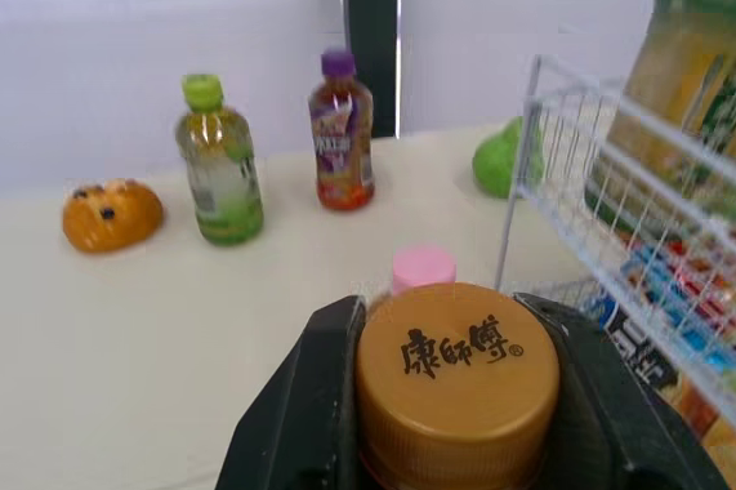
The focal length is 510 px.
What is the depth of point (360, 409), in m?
0.072
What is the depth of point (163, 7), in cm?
62.6
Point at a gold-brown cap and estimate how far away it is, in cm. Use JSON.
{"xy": [456, 383], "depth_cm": 6.9}
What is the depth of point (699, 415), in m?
0.243
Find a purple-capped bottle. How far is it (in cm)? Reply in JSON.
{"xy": [339, 132], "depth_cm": 47.8}
